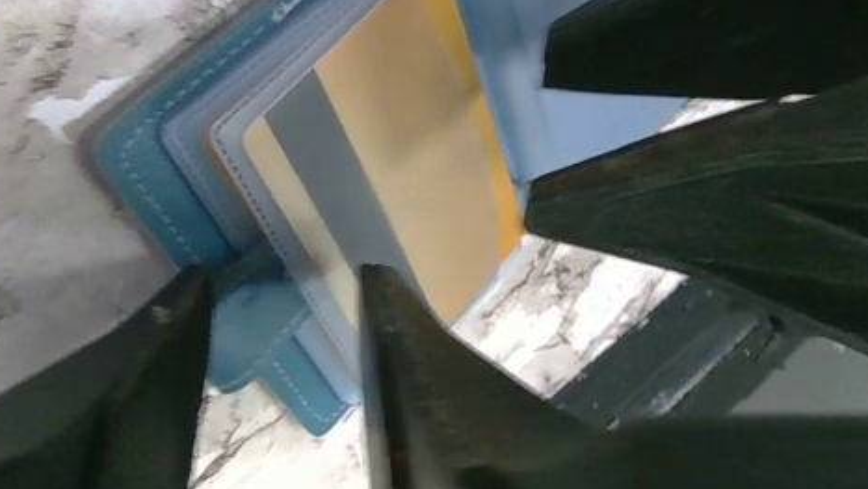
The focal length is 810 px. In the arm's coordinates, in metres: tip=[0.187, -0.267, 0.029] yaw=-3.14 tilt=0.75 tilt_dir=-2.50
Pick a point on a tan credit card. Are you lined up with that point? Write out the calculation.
Tan credit card: at (372, 147)
Going straight down, the gripper lands at: (277, 276)
Error right in the image ≈ 0.022 m
Error up in the image ≈ 0.020 m
Image right, in the arm's axes = (cos(yaw), sin(yaw)) = (cos(-3.14), sin(-3.14)) = (-1.000, -0.002)
Image up, in the arm's axes = (-sin(yaw), cos(yaw)) = (0.002, -1.000)
Move = error right × image right + error up × image up = 0.022 × (-1.000, -0.002) + 0.020 × (0.002, -1.000) = (-0.022, -0.020) m
New position = tip + move = (0.187, -0.267) + (-0.022, -0.020) = (0.165, -0.287) m
Distance to move = √((-0.022)² + (-0.020)²) = 0.030 m
Lined up (within 0.02 m)? 0.030 ≥ 0.02, so no
